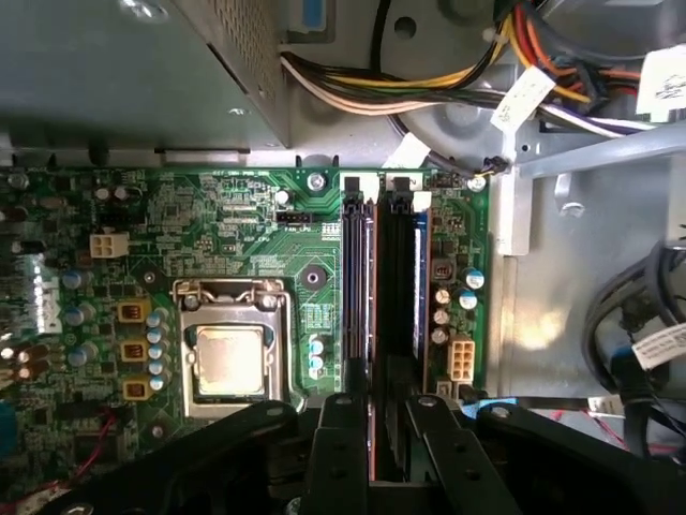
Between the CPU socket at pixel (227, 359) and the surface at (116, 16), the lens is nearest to the surface at (116, 16).
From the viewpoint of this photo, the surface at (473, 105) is 0.19 m away.
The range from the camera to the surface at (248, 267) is 0.19 m.
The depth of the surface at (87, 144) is 0.18 m.
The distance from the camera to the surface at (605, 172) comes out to 0.21 m.
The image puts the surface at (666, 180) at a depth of 0.21 m.
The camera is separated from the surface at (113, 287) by 0.19 m.
